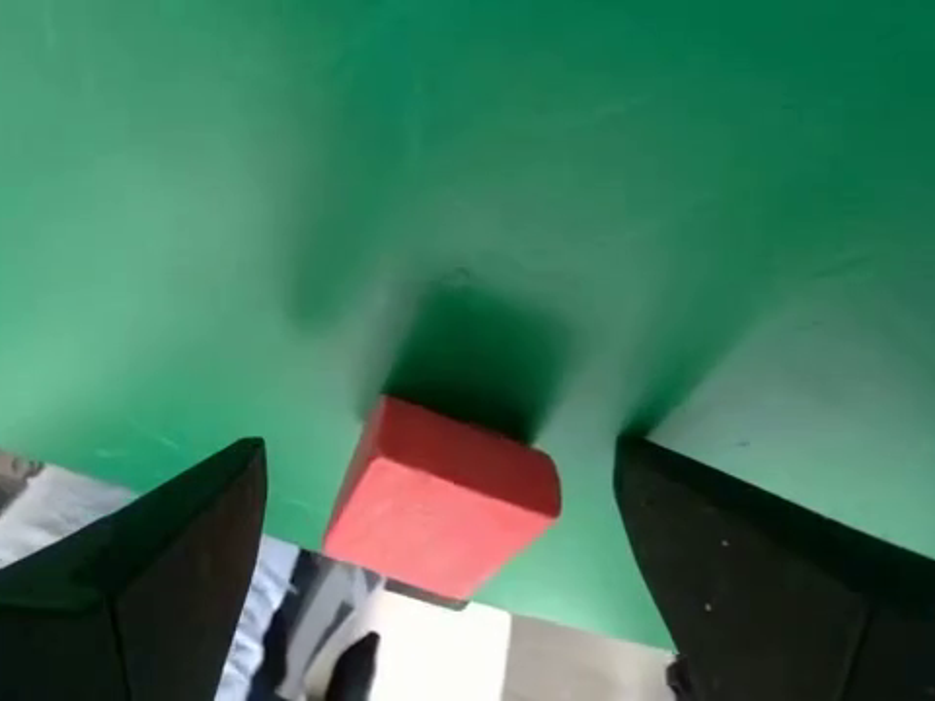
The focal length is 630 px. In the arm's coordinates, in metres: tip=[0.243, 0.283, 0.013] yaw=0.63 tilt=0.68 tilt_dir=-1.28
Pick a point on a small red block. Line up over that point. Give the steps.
Small red block: at (443, 495)
Spot straight below the gripper: (437, 458)
Gap right in the image ≈ 0.003 m
Gap up in the image ≈ 0.008 m, after correcting for the viewing angle (in raw pixels, the point is below the landing spot)
Image right, in the arm's axes = (cos(yaw), sin(yaw)) = (cos(0.63), sin(0.63)) = (0.808, 0.589)
Image up, in the arm's axes = (-sin(yaw), cos(yaw)) = (-0.589, 0.808)
Move = gap right * image right + gap up * image up = 0.003 * (0.808, 0.589) + 0.008 * (-0.589, 0.808) = (-0.002, 0.008) m
Target = tip + move = (0.243, 0.283) + (-0.002, 0.008) = (0.241, 0.291) m
Length of the move = sqrt((-0.002)^2 + 0.008^2) = 0.008 m
Lined up already (within 0.02 m)? 0.008 < 0.02, so yes
